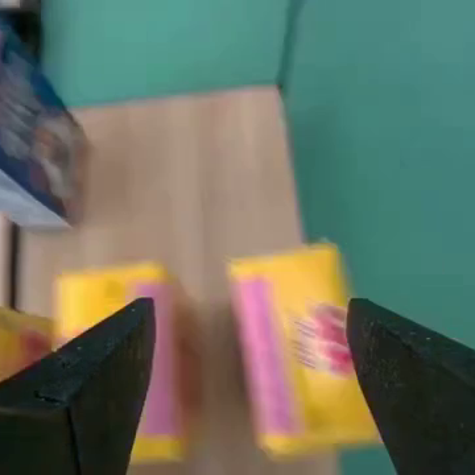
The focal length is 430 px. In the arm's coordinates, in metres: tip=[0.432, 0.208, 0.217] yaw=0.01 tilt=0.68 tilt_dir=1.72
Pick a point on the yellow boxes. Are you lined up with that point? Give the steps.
Yellow boxes: pixel (296, 346)
Where the gripper would land if lowered straight down: (257, 335)
Gap right in the picture ~ 0.013 m
Gap up in the picture ~ -0.004 m
Picture right, in the arm's axes = (cos(yaw), sin(yaw)) = (cos(0.01), sin(0.01)) = (1.000, 0.010)
Picture up, in the arm's axes = (-sin(yaw), cos(yaw)) = (-0.010, 1.000)
Move = gap right * picture right + gap up * picture up = 0.013 * (1.000, 0.010) + (-0.004) * (-0.010, 1.000) = (0.013, -0.004) m
Target = tip + move = (0.432, 0.208) + (0.013, -0.004) = (0.445, 0.204) m
Distance to move = sqrt(0.013**2 + (-0.004)**2) = 0.014 m
Lined up (within 0.02 m)? 0.014 < 0.02, so yes
